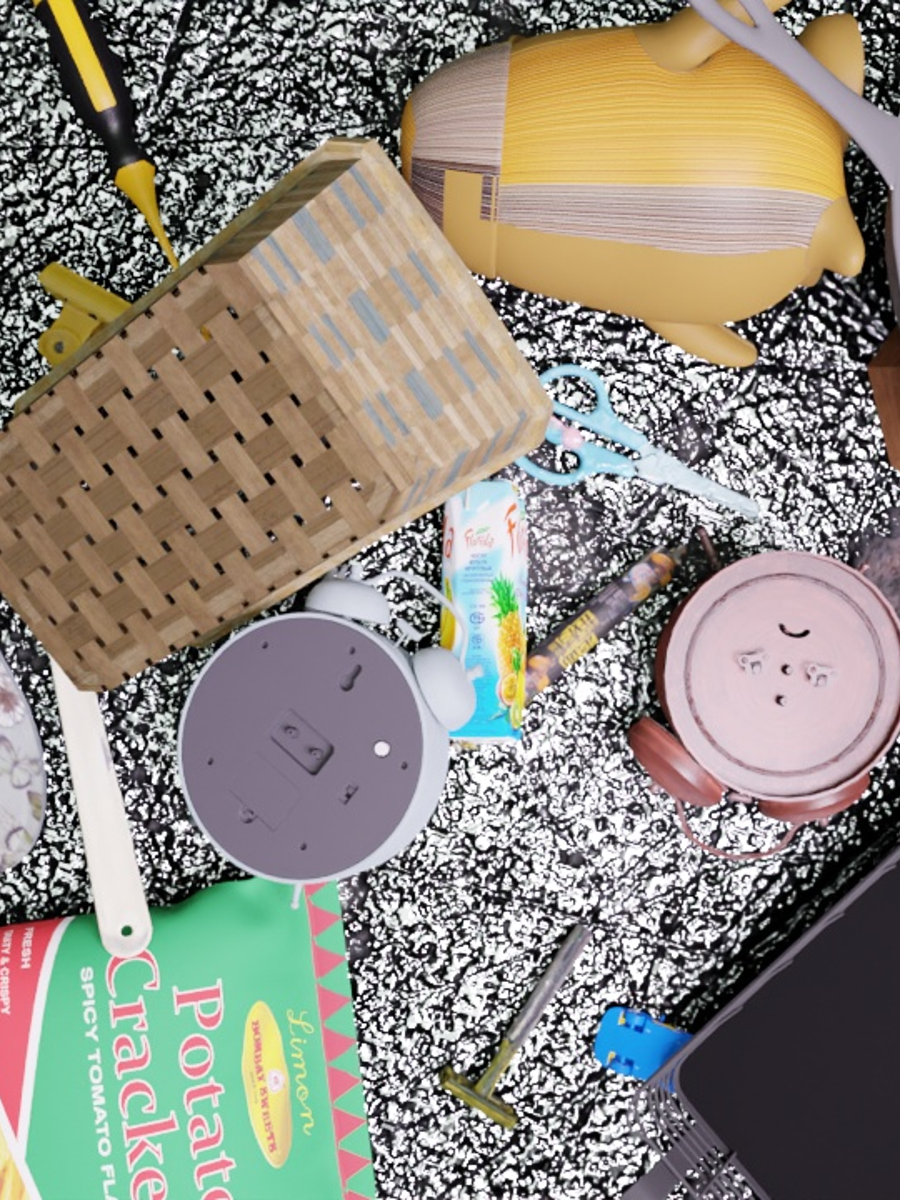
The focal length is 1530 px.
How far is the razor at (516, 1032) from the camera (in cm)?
77.0
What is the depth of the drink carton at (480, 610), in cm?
74.1
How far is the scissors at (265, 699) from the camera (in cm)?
75.7
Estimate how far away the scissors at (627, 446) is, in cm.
77.3
